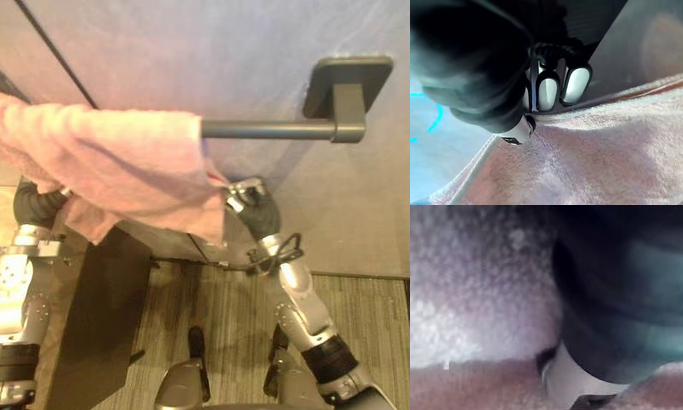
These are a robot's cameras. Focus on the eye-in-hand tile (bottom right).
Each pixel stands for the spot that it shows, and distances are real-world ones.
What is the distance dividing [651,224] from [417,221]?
0.071 m

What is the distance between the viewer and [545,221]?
0.092m

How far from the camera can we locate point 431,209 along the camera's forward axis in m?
0.093

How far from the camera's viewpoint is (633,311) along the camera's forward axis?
72 millimetres

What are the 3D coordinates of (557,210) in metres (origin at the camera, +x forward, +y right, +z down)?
(0.070, 0.003, -0.022)

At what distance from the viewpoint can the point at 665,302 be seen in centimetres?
6.8

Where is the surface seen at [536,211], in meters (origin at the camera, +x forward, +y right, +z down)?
(0.092, -0.003, -0.029)

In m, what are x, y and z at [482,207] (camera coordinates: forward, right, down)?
(0.093, -0.019, -0.030)

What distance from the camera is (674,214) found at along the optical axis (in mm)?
53

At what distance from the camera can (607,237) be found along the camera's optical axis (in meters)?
0.062

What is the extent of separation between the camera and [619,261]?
0.064 meters

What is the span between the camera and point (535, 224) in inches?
3.64

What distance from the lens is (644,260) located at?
0.203 ft
